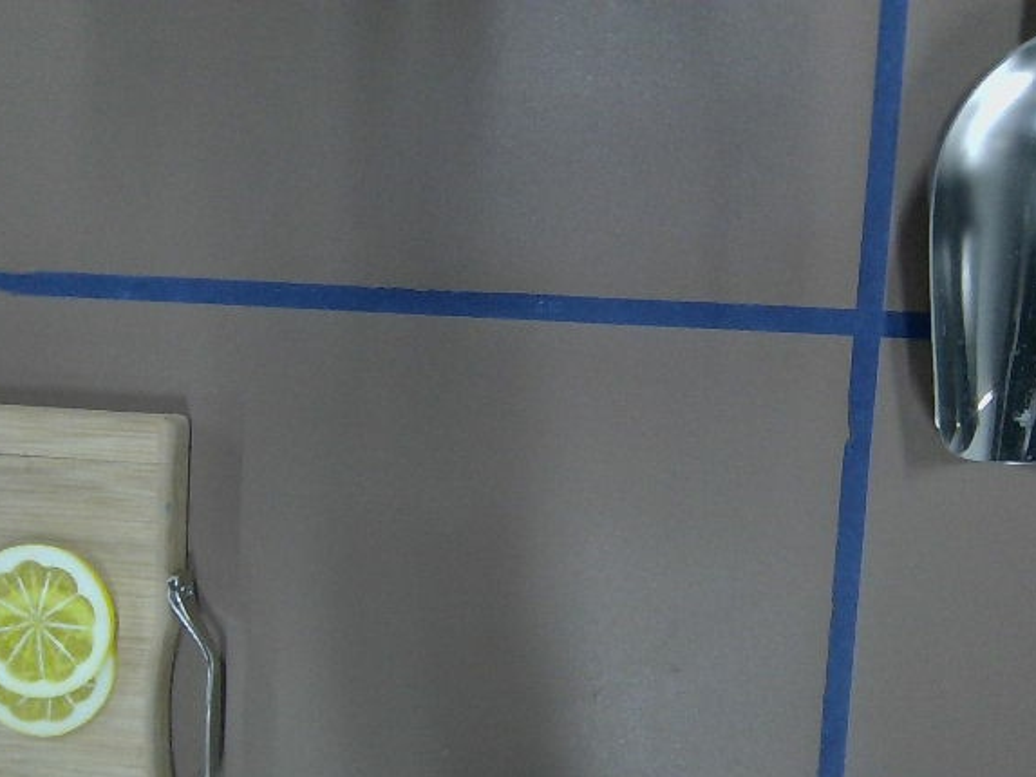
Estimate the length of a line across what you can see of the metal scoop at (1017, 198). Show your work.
Real span ≈ 14.2 cm
Endpoints: (1017, 49), (1017, 461)
Span in pixels = 461 - 49 = 412 px
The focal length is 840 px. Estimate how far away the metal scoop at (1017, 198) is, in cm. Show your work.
Depth = focal length * real span / span in pixels = 840 * 14.2 / 412 = 29.0 cm
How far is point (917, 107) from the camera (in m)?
0.310
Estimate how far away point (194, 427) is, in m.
0.335
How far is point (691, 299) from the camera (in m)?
0.320
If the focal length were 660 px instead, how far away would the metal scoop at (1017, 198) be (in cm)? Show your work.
Depth = focal length * real span / span in pixels = 660 * 14.2 / 412 = 22.7 cm
